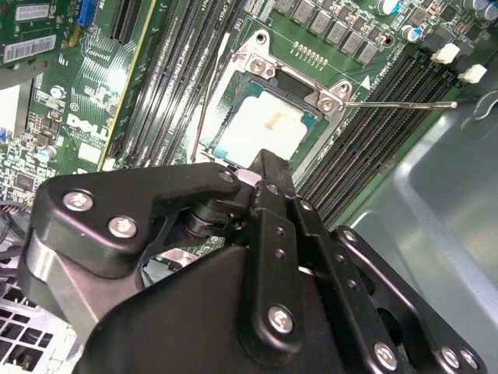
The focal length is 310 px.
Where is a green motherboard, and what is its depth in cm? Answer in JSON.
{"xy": [145, 58], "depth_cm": 15.9}
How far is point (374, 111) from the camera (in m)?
0.19
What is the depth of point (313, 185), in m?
0.21
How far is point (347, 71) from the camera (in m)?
0.18
